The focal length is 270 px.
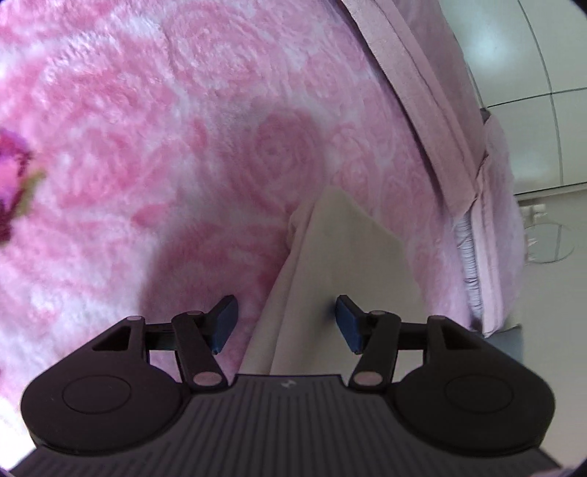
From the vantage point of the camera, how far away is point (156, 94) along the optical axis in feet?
0.440

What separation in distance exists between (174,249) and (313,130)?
0.184 metres

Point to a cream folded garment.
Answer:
(337,253)

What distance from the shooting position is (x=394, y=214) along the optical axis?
1.266 ft

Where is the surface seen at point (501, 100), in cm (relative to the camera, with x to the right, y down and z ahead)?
(155.4, -104.3, 136.6)

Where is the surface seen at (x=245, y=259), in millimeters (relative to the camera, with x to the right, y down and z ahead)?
(-30, 12, 174)

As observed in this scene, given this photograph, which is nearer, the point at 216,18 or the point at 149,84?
the point at 149,84

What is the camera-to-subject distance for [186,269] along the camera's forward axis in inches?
5.56

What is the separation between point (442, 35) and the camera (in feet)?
1.162

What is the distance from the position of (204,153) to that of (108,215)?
0.073 m

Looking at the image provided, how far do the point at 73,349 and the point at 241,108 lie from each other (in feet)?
0.625

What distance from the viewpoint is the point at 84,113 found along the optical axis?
10.1 centimetres

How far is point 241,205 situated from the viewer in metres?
0.177

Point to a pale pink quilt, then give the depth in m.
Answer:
(432, 110), 0.415 m

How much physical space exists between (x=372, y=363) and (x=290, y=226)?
0.145m

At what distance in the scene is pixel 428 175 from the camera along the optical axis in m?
0.545

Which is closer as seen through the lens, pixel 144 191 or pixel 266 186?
pixel 144 191

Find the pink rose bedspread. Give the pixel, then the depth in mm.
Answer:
(154, 121), 134 mm

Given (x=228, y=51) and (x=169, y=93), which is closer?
(x=169, y=93)

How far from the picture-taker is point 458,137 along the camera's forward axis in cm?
44.5
